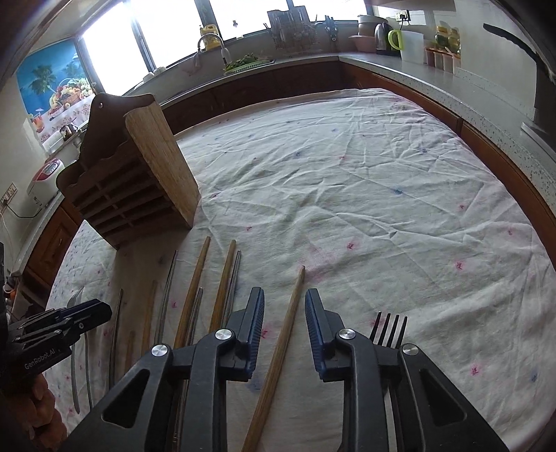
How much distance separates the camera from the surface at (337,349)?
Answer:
7.2 centimeters.
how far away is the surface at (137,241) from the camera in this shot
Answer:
22.6 centimeters.
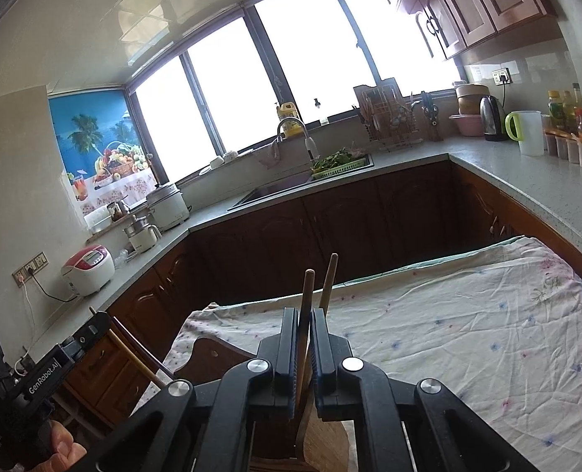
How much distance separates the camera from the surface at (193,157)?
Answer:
204.6 centimeters.
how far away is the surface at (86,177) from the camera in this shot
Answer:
139.0 centimeters.
